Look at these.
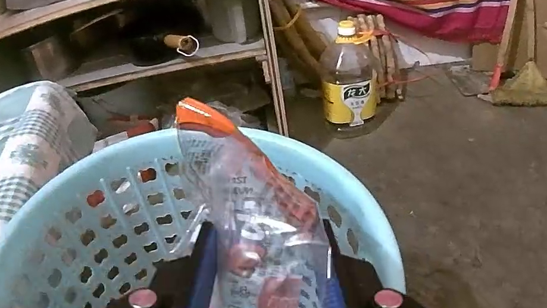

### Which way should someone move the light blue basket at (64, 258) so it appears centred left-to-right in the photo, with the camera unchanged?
Right

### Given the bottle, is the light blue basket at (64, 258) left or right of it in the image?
Left

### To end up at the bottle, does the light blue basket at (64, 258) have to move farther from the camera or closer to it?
Farther

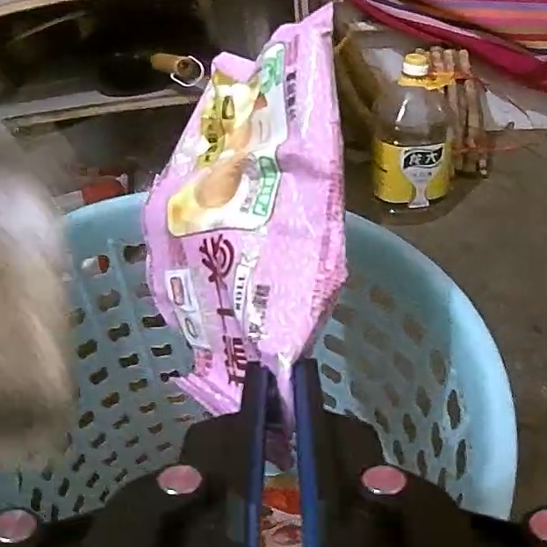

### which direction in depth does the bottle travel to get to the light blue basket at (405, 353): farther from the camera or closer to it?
Closer

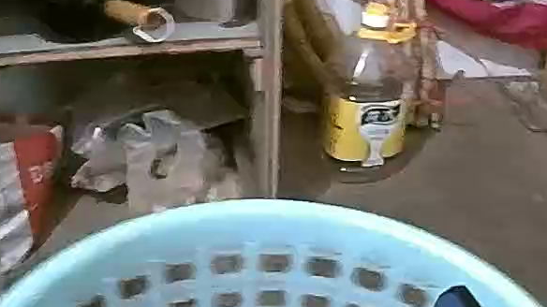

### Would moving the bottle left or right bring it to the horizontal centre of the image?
Left

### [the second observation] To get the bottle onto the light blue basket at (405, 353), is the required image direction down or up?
Down

